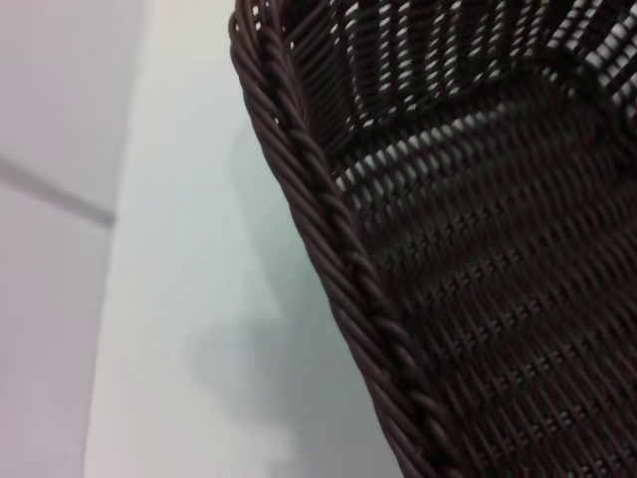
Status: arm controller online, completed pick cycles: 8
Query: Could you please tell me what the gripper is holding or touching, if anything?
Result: No gripper is visible in the photo, so I can't see it holding or touching anything.
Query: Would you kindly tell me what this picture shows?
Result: The picture shows a close-up of a dark brown woven basket on a white surface.
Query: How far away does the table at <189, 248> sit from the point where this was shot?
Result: about 41 cm
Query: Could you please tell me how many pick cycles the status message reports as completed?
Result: The status message reports 8 completed pick cycles.
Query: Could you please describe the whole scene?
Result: A dark brown woven basket with a thick braided rim fills the right side of the view, and no items can be seen in the visible part of it. It rests on a smooth white surface with soft shadows on it. A paler, blurry area with a grey line lies along the left side.
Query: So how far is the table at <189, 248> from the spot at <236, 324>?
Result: about 6 cm
